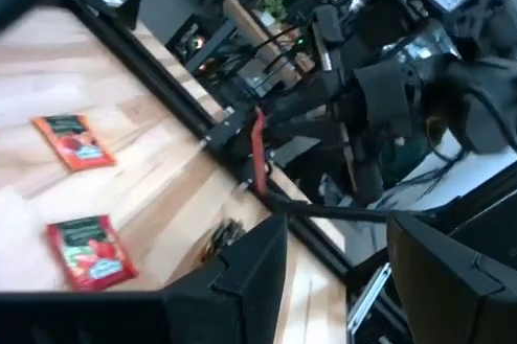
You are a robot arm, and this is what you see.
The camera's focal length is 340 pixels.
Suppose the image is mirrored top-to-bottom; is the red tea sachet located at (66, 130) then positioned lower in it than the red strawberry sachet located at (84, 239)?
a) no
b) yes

b

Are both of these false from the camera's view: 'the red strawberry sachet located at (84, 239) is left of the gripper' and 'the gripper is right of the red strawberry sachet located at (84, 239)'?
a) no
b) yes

a

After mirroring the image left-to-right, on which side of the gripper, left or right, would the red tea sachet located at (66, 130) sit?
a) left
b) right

b

